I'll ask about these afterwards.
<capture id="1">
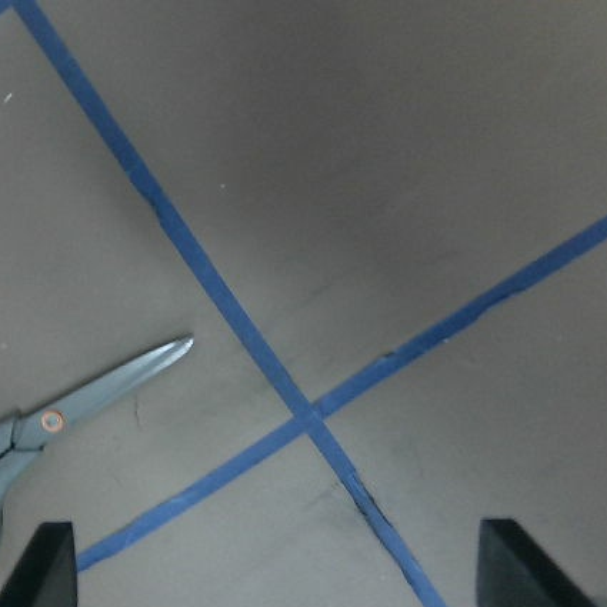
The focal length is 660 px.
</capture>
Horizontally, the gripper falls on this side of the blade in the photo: right
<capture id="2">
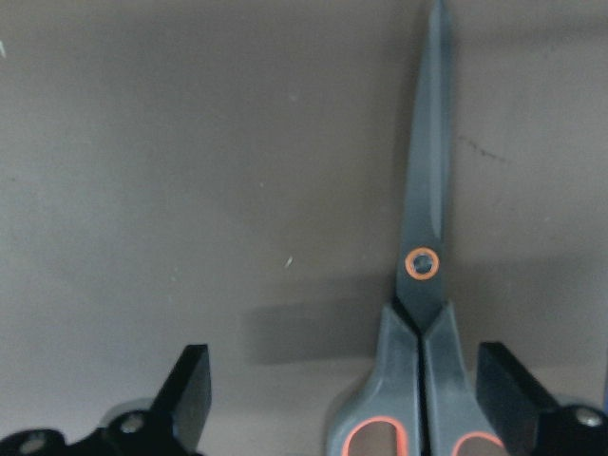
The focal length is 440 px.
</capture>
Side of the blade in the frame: right.
